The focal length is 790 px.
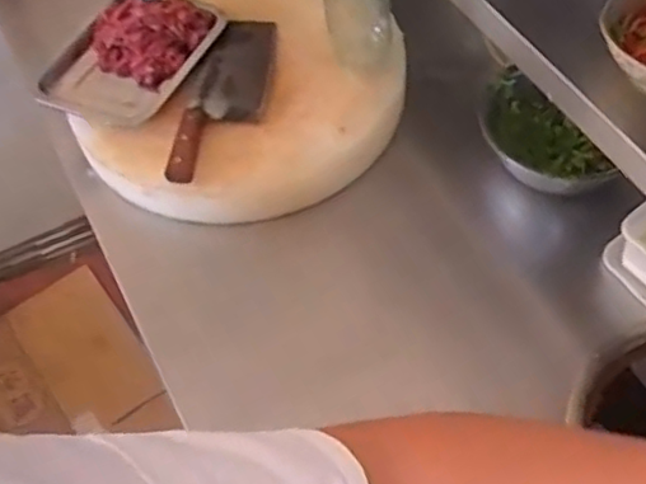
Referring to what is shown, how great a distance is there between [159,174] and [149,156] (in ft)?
0.120

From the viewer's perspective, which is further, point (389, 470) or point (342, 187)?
point (342, 187)

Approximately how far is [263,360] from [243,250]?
148mm

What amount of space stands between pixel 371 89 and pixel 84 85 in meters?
0.402

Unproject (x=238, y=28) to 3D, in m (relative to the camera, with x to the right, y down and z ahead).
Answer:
(-0.118, -0.301, 1.133)

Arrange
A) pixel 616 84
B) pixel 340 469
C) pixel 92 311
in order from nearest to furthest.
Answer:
1. pixel 340 469
2. pixel 616 84
3. pixel 92 311

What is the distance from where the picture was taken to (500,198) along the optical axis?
1.021 metres

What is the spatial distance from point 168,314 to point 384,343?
29.1 cm

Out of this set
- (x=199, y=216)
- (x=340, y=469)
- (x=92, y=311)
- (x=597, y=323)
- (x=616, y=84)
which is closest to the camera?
(x=340, y=469)

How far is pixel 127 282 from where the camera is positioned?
1085mm

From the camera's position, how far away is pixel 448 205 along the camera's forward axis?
3.407 feet

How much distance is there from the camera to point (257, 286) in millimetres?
1062

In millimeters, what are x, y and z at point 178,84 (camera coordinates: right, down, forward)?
(-192, -211, 1082)

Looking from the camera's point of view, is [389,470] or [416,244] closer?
[389,470]

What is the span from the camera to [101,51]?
111.4cm

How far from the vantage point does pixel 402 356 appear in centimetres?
102.7

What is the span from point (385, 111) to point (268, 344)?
0.350 metres

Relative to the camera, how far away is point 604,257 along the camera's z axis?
3.109 feet

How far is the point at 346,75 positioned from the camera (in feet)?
3.636

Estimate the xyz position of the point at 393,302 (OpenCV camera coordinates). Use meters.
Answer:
(0.094, 0.081, 1.044)

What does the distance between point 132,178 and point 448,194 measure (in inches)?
15.86

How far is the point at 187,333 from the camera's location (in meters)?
1.069

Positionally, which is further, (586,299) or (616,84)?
(586,299)
